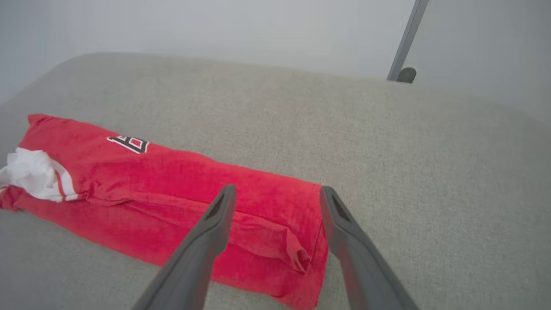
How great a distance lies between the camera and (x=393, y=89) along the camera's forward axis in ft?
1.160

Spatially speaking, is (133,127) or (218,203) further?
(133,127)

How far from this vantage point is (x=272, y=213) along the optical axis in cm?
20.5

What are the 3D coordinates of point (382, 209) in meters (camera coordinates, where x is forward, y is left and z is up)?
(0.223, -0.113, -0.057)

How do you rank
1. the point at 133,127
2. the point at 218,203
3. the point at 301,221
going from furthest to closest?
1. the point at 133,127
2. the point at 301,221
3. the point at 218,203

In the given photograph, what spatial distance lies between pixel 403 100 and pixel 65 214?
0.480 meters

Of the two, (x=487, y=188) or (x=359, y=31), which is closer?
(x=487, y=188)

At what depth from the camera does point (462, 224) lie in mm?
211

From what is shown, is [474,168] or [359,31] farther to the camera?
[359,31]

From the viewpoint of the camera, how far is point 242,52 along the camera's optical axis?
622mm

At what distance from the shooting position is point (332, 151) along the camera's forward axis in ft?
0.880

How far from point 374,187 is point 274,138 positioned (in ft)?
0.443

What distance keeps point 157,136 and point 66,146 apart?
118mm

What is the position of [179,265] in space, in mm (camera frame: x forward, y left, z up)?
(65, 30, -34)

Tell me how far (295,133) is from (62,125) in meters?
0.329

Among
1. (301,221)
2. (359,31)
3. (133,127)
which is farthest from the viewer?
(359,31)

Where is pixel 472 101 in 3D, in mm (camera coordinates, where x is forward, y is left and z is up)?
(332, -318, 89)

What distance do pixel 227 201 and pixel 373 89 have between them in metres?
0.349

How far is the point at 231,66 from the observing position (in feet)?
1.391

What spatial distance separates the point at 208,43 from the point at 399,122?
55.5 cm

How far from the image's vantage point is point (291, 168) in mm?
255

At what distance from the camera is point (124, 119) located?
1.062 feet

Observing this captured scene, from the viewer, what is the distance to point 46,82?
0.453m
